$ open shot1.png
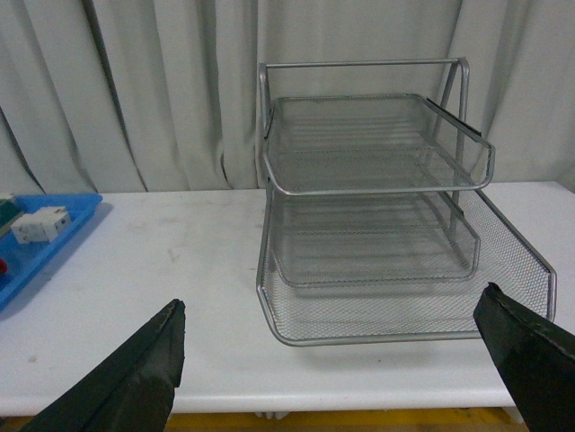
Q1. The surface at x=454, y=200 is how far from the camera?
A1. 19.3 in.

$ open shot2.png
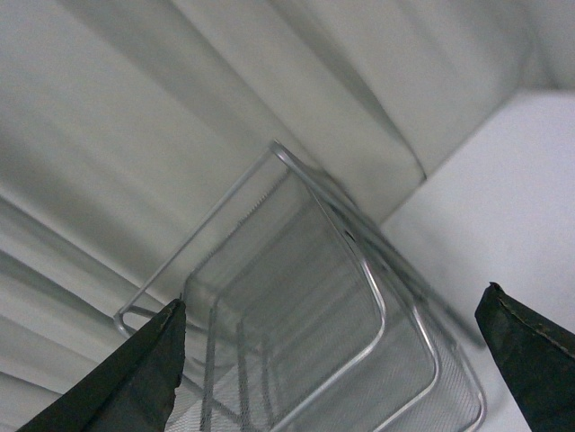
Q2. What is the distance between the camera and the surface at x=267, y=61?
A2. 16.9 in from the camera.

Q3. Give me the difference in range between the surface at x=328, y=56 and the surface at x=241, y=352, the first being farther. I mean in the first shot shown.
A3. Around 8.0 in deeper.

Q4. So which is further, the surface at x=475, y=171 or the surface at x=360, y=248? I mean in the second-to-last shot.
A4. Looks like the surface at x=360, y=248.

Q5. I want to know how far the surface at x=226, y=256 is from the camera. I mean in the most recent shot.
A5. Close to 22.3 in.

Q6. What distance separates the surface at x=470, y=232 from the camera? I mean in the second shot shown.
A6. Around 17.8 in.

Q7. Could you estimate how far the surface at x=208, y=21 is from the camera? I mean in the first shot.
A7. The depth is 22.3 in.

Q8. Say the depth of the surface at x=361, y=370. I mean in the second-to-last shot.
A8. Depth: 15.1 in.

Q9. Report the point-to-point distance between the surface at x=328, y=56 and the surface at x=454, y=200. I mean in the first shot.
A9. Just about 12.8 in.

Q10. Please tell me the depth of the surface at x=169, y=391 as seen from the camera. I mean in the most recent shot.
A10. Maybe 3.4 in.

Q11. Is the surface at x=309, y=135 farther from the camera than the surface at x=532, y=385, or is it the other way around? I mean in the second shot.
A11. The surface at x=309, y=135, it's more distant.

